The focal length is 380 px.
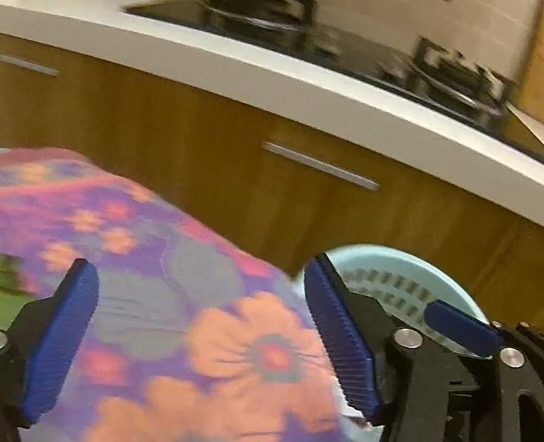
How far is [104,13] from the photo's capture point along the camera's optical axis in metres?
0.47

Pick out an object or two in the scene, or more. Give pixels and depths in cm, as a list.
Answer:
- floral cloth [203, 440]: 19.7 cm

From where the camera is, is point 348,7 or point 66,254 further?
point 348,7

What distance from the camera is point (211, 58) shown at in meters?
0.41

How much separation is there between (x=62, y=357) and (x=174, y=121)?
44.8 cm

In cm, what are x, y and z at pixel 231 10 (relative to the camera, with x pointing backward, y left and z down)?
(-61.0, 6.2, -37.4)

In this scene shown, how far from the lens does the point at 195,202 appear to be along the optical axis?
558 mm

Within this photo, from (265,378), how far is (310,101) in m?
0.30

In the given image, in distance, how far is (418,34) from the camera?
841 millimetres

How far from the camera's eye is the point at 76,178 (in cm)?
33.0

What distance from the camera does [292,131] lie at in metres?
0.46

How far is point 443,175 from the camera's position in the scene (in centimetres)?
42.4

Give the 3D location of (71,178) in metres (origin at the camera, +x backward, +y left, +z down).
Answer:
(-0.329, 0.190, -0.037)

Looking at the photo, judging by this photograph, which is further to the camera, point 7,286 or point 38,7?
point 38,7

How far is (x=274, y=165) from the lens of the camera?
19.34 inches

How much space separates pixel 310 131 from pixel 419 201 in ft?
0.55

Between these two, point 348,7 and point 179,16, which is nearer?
point 179,16

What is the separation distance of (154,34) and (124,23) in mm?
59
